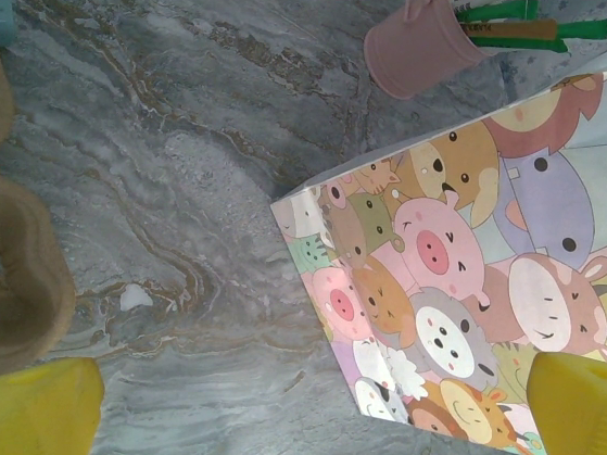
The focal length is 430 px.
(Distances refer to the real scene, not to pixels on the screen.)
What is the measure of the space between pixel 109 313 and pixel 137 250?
46 millimetres

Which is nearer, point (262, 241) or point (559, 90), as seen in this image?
point (559, 90)

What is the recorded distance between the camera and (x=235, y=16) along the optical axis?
384 millimetres

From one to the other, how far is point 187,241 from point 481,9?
313 millimetres

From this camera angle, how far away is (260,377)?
1.117 ft

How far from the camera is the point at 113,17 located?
1.053 feet

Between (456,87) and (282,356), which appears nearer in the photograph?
(282,356)

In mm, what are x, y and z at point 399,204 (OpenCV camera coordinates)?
(57, -14, 252)

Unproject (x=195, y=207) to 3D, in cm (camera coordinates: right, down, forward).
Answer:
(-8.4, -1.5, 33.4)

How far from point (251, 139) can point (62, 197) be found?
15.7 centimetres

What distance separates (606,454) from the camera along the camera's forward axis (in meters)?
0.070

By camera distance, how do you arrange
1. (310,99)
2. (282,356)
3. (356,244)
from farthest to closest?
(310,99), (282,356), (356,244)

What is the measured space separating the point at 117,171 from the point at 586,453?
305 mm

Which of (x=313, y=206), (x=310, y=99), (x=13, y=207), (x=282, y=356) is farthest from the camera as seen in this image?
(x=310, y=99)

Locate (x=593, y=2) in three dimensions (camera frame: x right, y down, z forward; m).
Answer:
(0.427, -0.331, 0.612)

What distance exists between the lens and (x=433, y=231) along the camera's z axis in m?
0.237

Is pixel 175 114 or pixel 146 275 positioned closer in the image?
pixel 146 275

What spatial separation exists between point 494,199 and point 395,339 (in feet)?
0.458

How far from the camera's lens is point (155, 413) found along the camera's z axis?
29.3 centimetres

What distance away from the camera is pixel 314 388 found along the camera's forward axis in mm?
367

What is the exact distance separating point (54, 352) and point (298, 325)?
0.182m

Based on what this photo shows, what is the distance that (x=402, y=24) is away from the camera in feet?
1.402

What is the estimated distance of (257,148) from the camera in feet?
1.232
